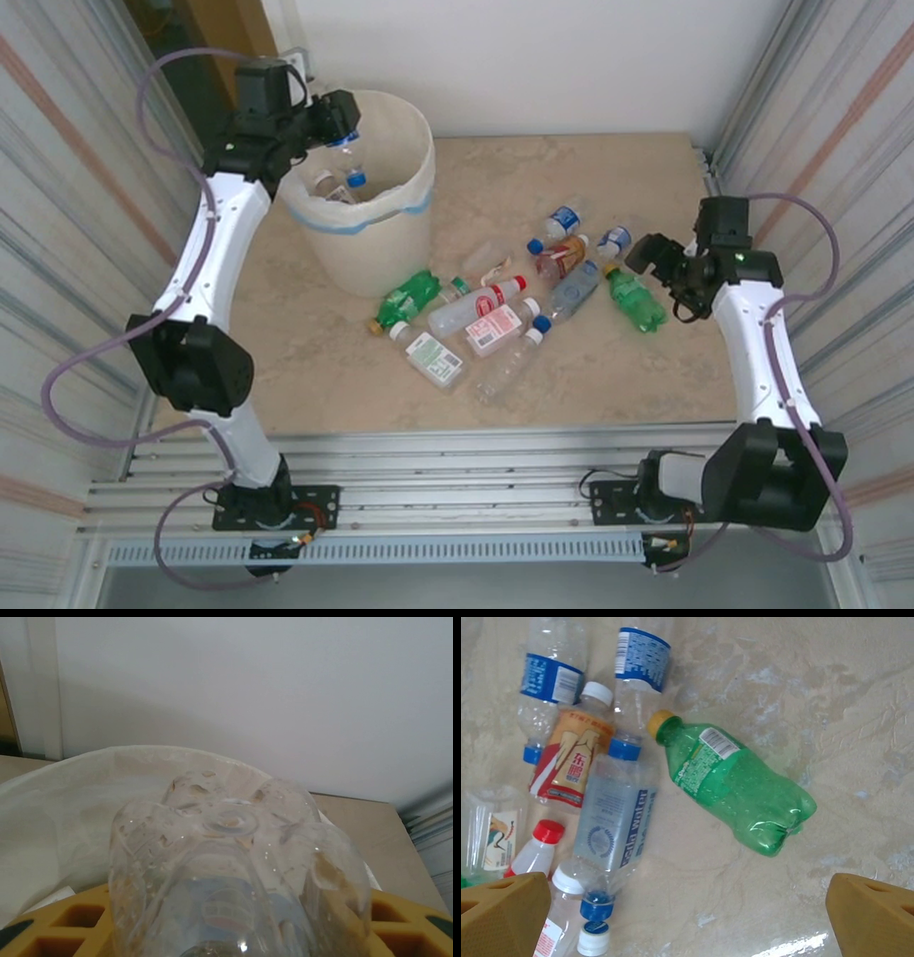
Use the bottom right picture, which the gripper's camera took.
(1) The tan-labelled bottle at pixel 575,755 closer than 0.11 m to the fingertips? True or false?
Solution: false
